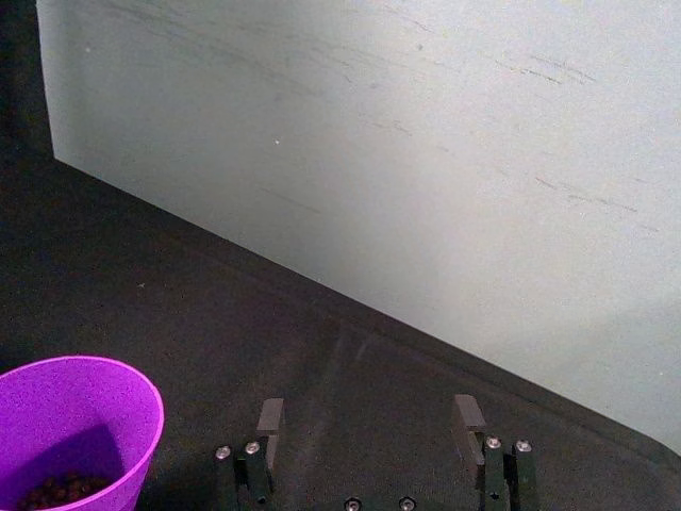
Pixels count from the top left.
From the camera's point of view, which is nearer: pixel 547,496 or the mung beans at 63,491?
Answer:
Pretty sure it's the mung beans at 63,491.
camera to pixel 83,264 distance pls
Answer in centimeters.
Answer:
It's roughly 34.7 centimeters from the lens.
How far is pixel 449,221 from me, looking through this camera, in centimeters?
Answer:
Somewhere near 66.2 centimeters.
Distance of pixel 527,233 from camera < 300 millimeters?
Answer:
No.
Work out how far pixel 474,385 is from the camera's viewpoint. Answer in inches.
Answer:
Maybe 14.5 inches.
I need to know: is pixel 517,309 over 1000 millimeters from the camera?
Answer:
No.
